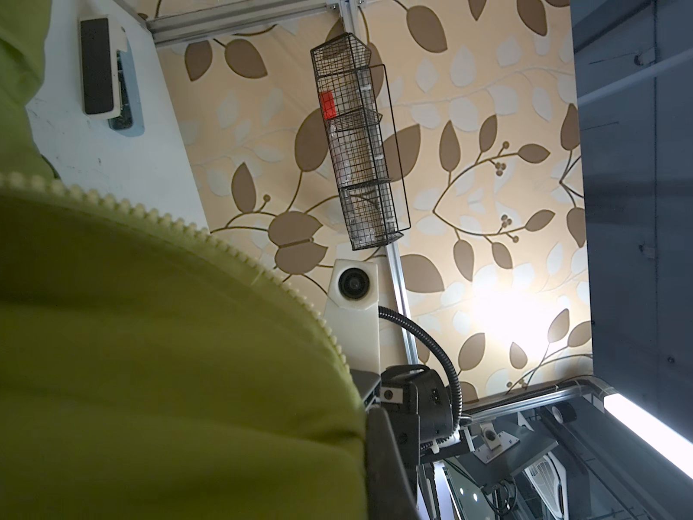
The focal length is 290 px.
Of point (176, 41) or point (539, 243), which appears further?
point (539, 243)

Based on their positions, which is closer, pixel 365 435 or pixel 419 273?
pixel 365 435

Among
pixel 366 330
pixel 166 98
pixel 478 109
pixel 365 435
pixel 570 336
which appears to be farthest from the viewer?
pixel 570 336

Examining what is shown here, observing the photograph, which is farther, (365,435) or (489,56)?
(489,56)

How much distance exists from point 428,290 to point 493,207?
26.2 cm

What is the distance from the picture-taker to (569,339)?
0.790 meters

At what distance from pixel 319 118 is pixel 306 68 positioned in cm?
10.4

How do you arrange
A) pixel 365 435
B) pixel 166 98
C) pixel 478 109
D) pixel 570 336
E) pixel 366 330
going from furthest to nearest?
pixel 570 336, pixel 478 109, pixel 166 98, pixel 366 330, pixel 365 435

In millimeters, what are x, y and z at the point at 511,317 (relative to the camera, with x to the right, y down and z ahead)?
(464, 150, 779)

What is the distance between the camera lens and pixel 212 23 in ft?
2.121

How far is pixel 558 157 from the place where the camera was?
708 millimetres

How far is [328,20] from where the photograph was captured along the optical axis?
2.178ft

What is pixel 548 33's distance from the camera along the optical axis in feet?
2.171

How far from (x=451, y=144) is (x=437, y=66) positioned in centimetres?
17.1

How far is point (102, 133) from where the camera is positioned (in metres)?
0.439

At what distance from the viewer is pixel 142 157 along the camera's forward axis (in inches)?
20.12

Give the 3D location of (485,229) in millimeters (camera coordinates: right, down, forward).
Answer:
(369, -75, 738)

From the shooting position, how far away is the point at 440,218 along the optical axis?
28.89 inches

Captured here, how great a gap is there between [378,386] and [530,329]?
767mm

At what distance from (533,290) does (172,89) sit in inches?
40.17

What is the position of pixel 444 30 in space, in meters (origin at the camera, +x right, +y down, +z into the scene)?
(0.231, -0.501, 0.663)

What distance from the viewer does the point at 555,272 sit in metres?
0.758

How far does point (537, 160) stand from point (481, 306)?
1.254 ft
